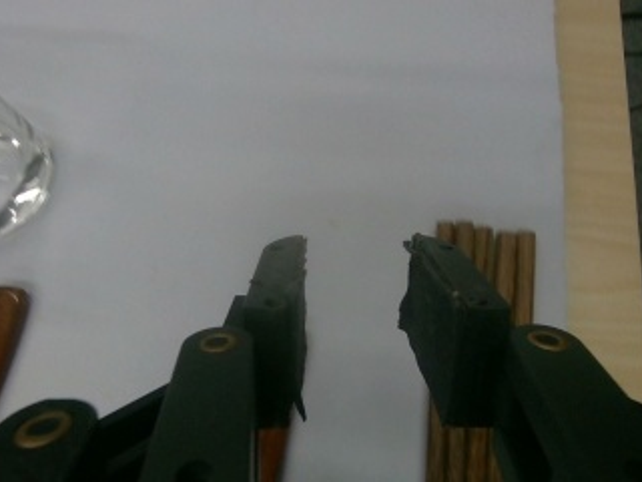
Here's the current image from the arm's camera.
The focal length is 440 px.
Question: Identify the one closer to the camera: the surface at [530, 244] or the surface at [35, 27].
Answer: surface at [530, 244]

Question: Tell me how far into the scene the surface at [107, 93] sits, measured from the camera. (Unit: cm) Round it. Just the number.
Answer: 21

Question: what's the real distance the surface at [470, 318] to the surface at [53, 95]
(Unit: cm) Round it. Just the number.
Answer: 23

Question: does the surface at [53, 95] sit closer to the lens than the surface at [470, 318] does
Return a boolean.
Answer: False

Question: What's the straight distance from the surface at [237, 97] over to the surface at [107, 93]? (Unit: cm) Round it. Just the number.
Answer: 7

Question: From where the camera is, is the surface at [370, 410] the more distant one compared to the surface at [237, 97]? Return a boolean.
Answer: False

